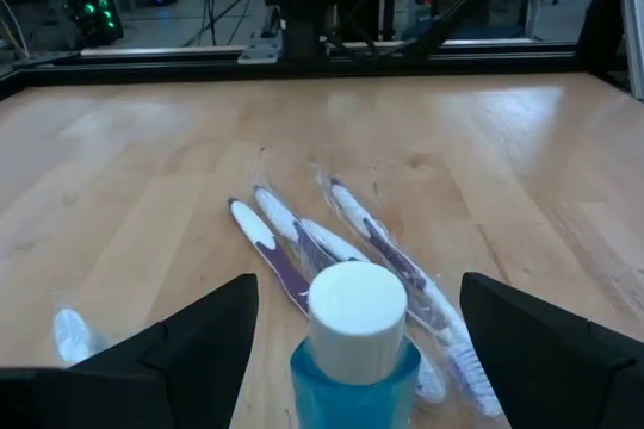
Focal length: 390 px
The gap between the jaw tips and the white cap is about 29mm.
